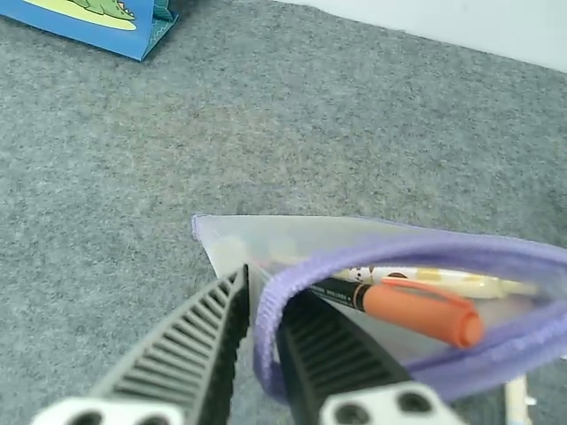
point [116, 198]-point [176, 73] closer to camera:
Point [116, 198].
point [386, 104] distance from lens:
0.394 meters.
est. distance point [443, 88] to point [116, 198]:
0.332 meters.
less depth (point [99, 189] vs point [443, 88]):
Point [99, 189].
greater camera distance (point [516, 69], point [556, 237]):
Point [516, 69].
